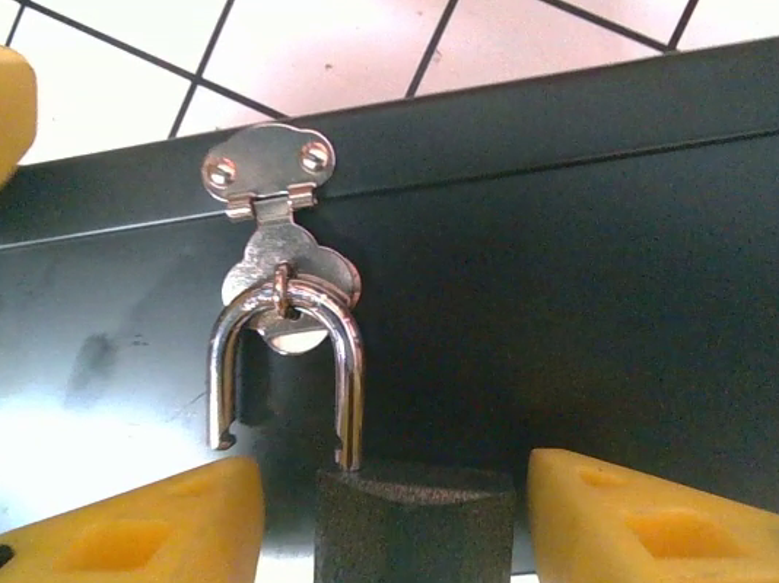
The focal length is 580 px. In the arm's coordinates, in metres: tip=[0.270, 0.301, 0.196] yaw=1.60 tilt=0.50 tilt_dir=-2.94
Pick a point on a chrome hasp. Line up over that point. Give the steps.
Chrome hasp: at (266, 168)
Where the gripper would land: (391, 483)
Error right in the image ≈ -0.021 m
Error up in the image ≈ 0.052 m
Image right, in the arm's axes = (cos(yaw), sin(yaw)) = (cos(1.60), sin(1.60)) = (-0.029, 1.000)
Image up, in the arm's axes = (-sin(yaw), cos(yaw)) = (-1.000, -0.029)
Move = error right · image right + error up · image up = -0.021 · (-0.029, 1.000) + 0.052 · (-1.000, -0.029) = (-0.051, -0.023) m
Goal = tip + move = (0.270, 0.301) + (-0.051, -0.023) = (0.219, 0.278) m
Length of the move = √((-0.051)² + (-0.023)²) = 0.056 m
Lined up already (within 0.02 m)? 0.056 ≥ 0.02, so no
